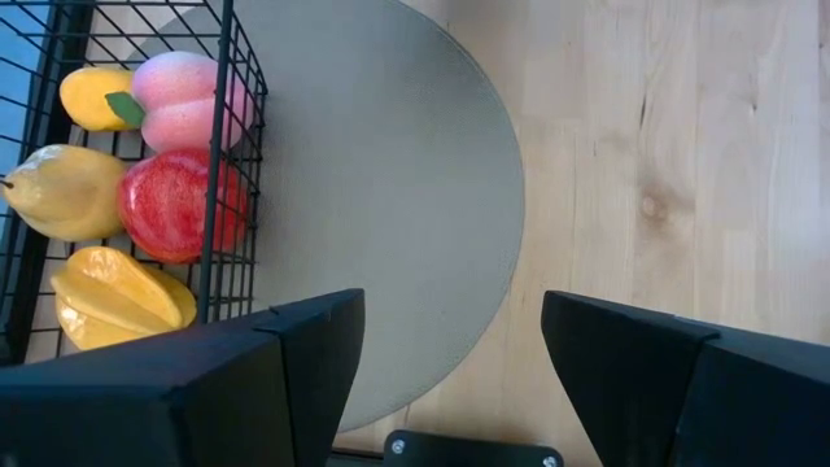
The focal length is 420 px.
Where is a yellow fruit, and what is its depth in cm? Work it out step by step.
Location: (87, 83)
Opposite edges: (96, 68), (96, 130)
Apparent span = 130 − 68 = 62 px
Actual span ≈ 4.6 cm
Depth = focal length × actual span ÷ apparent span = 420 × 4.6 ÷ 62 = 31.2 cm
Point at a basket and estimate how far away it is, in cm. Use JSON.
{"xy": [61, 34], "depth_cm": 35.1}
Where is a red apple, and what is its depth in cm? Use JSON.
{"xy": [162, 187], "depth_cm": 27.9}
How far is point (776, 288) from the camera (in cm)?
31.9
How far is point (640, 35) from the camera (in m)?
0.349
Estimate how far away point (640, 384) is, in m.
0.074
